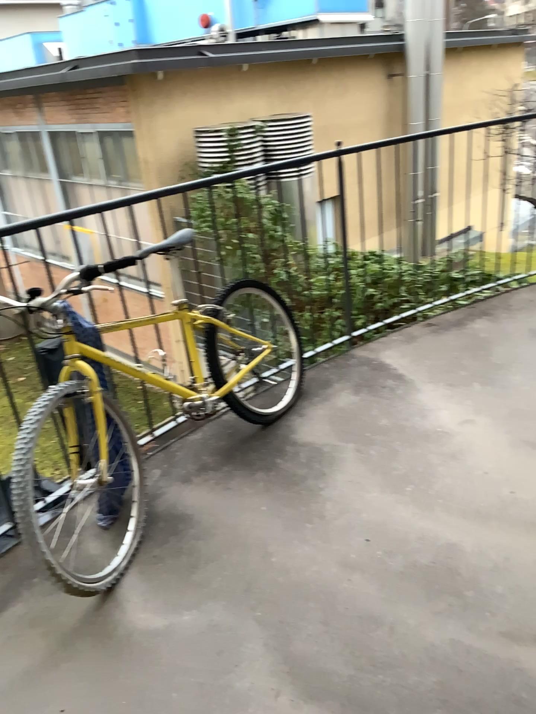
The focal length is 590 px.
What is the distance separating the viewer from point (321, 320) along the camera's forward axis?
10.1 ft

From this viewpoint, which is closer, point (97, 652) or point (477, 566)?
point (97, 652)

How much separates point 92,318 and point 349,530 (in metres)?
1.10

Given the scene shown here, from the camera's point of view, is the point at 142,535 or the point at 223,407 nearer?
the point at 142,535

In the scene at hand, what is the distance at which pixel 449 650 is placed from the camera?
152cm

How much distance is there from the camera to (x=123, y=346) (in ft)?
6.90

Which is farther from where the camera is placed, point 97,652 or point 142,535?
point 142,535

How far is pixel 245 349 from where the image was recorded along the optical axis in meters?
2.67

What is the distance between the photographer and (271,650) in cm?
156

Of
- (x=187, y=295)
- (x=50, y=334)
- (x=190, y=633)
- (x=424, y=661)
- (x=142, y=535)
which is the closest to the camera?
(x=424, y=661)

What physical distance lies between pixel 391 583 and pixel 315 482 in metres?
0.52

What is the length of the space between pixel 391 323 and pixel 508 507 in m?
1.53

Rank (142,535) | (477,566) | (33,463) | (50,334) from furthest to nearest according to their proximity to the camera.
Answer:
(33,463)
(142,535)
(50,334)
(477,566)

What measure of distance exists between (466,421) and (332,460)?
605mm

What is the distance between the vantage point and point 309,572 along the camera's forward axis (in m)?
1.79

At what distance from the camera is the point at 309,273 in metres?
2.98

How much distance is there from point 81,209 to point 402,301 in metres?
2.02

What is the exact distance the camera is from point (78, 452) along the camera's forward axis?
6.66ft

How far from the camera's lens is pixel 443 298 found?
3547 mm

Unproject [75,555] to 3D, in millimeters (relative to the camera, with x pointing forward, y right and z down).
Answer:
(1906, -615, 662)

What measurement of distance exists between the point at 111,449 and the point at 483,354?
6.20 ft

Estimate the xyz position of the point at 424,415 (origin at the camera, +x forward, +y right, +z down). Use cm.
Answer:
(252, 67, 28)

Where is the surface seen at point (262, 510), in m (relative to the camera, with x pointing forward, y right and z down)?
(2.06, -0.02, 0.56)
